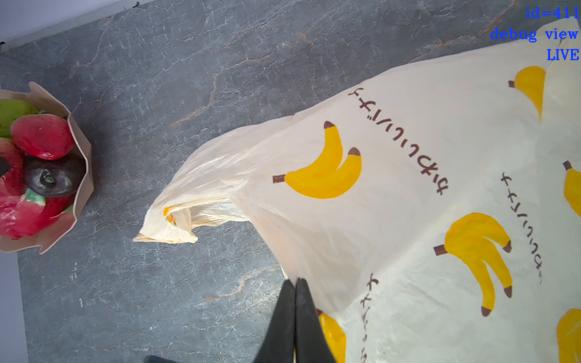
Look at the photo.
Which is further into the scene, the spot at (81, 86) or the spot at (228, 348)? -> spot at (81, 86)
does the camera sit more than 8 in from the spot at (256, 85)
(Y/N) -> Y
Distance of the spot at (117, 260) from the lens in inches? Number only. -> 14.2
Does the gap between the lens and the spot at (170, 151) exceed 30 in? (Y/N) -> N
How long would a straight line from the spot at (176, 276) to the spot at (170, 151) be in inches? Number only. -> 7.6
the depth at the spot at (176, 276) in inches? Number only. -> 13.2
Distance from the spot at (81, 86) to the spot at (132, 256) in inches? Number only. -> 11.9
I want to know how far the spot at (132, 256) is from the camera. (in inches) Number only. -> 13.9
